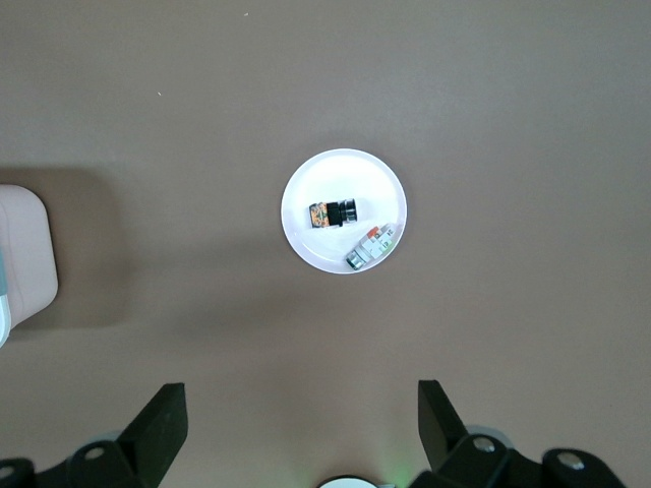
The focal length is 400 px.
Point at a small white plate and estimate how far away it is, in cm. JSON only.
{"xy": [337, 174], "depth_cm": 58.2}
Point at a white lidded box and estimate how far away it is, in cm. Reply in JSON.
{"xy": [22, 254], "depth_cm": 52.8}
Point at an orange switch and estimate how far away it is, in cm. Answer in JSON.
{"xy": [335, 212], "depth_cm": 56.6}
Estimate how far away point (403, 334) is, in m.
0.63
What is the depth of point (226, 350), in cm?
64.1
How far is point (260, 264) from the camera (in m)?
0.61
